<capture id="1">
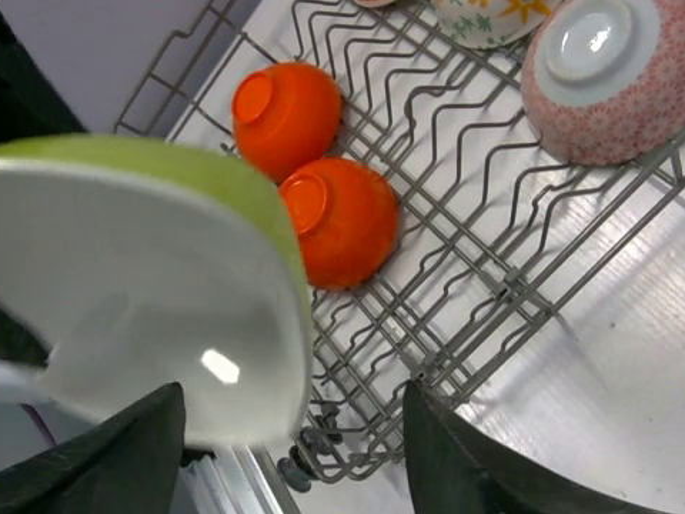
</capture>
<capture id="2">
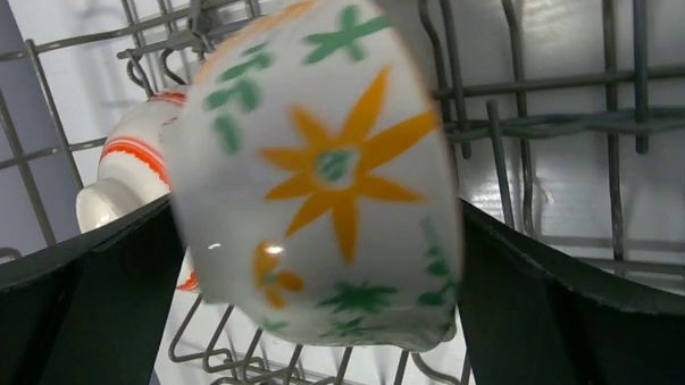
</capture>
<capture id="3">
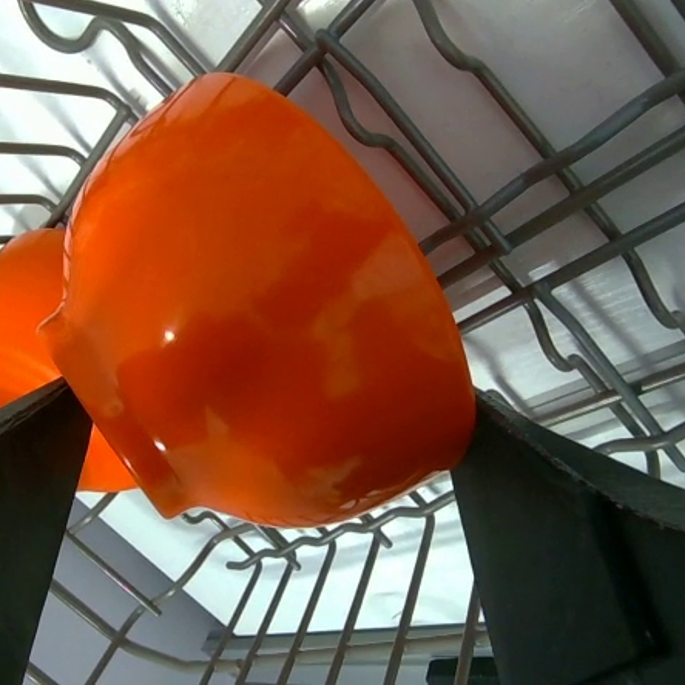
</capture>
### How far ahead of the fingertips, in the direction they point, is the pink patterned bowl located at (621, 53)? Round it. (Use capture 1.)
The pink patterned bowl located at (621, 53): 9 inches.

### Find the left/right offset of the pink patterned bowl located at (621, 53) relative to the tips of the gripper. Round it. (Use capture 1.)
Best guess: 7 inches to the right.

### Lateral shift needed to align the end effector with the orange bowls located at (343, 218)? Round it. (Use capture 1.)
For the orange bowls located at (343, 218): 1 inch to the right.

